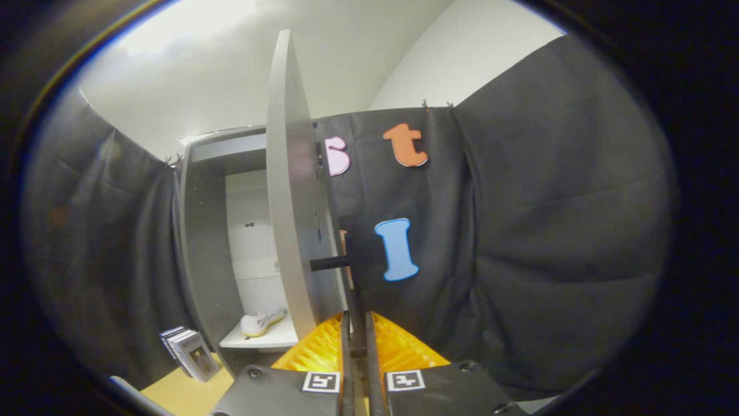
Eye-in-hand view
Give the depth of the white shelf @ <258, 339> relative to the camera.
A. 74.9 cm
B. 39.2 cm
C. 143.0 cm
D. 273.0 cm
B
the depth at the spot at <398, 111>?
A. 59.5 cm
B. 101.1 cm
B
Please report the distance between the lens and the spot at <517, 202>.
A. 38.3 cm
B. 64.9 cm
B
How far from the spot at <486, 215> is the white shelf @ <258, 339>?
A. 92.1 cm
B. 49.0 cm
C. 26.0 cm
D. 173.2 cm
A
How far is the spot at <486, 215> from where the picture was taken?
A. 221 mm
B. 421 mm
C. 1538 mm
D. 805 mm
D
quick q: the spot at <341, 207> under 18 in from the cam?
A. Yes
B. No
B
